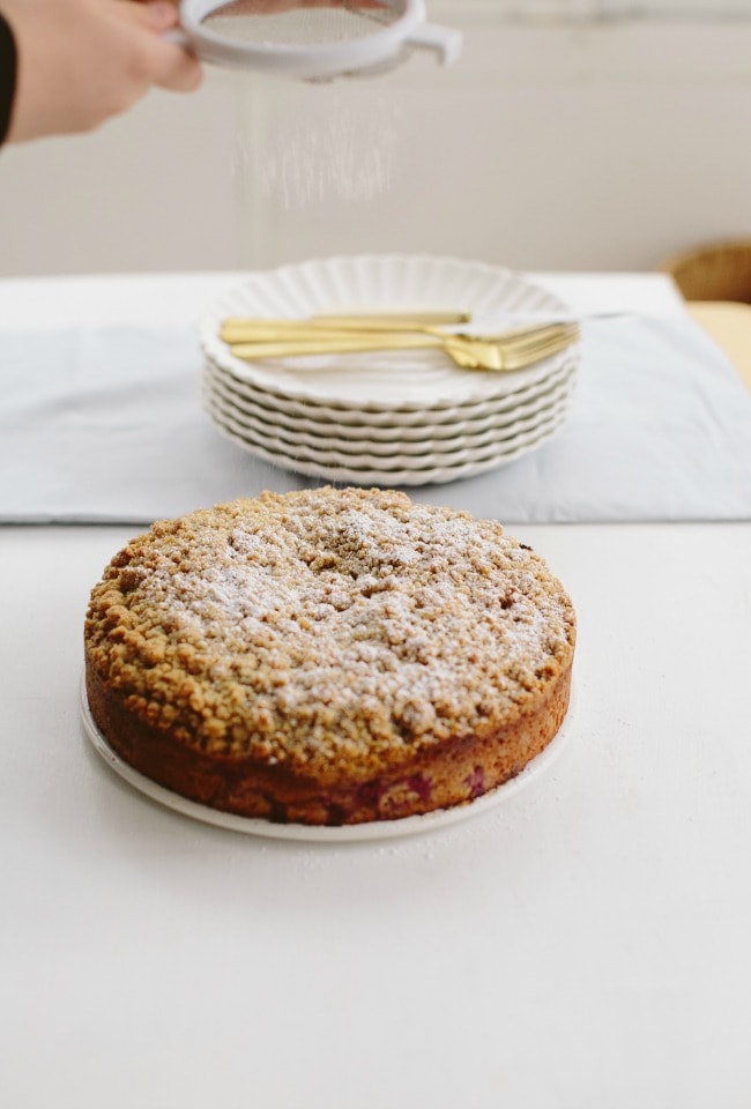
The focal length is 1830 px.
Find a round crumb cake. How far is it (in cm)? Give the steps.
Pixel: (327, 656)
Endpoints: (88, 656), (570, 656)
Size in pixels = 570 - 88 = 482 px
Physical size ≈ 22.9 cm
Distance = focal length × physical size / size in pixels = 1830 × 22.9 / 482 = 86.9 cm
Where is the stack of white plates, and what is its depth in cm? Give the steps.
Pixel: (385, 387)
Endpoints: (205, 373), (575, 377)
Size in pixels = √((575 - 205)² + (377 - 373)²) = 370 px
Physical size ≈ 22.6 cm
Distance = focal length × physical size / size in pixels = 1830 × 22.6 / 370 = 111.8 cm
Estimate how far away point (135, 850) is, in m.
0.837
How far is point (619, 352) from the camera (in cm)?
130.5
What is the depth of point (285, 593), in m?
0.909
